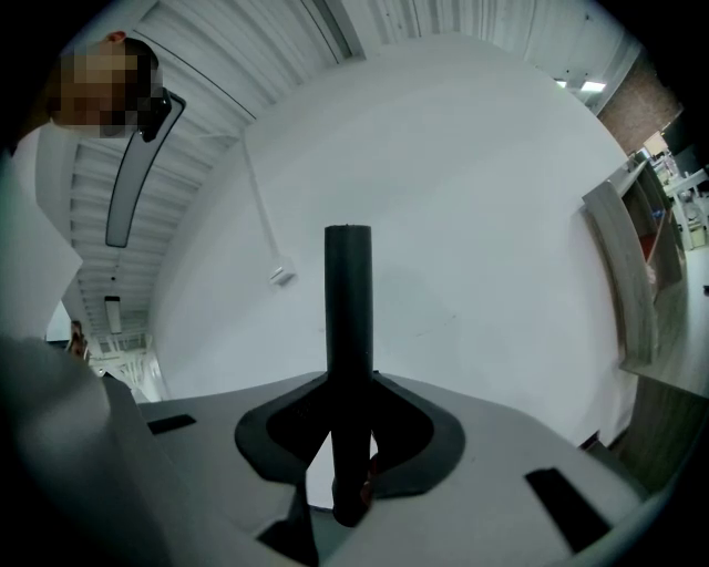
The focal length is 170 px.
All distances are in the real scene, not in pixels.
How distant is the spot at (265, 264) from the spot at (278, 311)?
about 208 mm
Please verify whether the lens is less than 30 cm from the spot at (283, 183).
no
